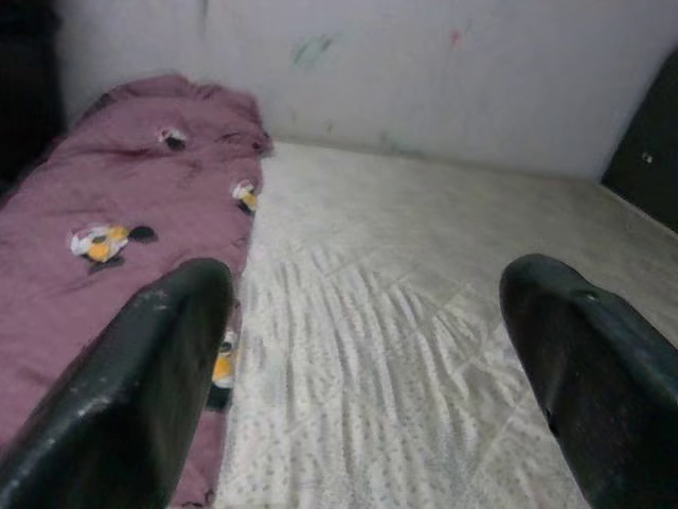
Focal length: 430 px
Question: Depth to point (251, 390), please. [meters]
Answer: 0.559 meters

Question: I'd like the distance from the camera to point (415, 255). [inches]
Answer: 36.2 inches

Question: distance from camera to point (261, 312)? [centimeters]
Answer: 68.6 centimeters

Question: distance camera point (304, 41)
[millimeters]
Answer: 1252 millimeters

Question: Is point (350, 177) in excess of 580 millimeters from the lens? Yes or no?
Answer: yes

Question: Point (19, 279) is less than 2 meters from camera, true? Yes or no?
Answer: yes

